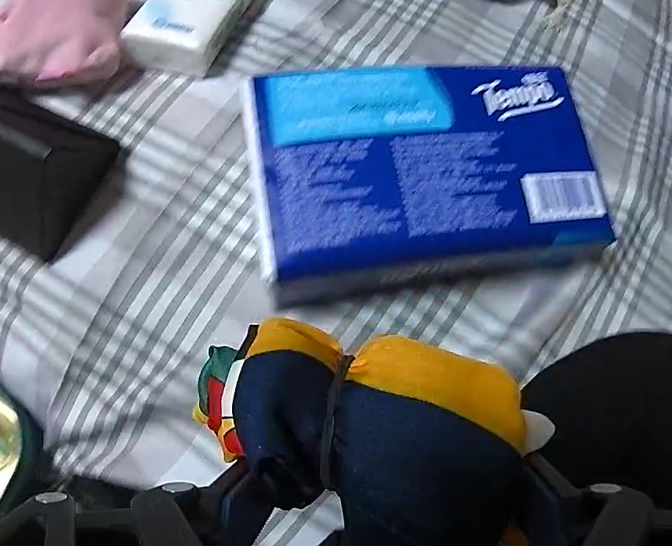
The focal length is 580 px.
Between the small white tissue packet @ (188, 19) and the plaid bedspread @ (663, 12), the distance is 401 mm.
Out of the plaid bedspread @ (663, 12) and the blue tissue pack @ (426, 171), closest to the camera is the blue tissue pack.
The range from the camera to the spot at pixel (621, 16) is 384 mm.
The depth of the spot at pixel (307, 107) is 233 mm.
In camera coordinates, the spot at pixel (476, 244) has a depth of 227 mm.
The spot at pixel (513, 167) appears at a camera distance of 235 mm.
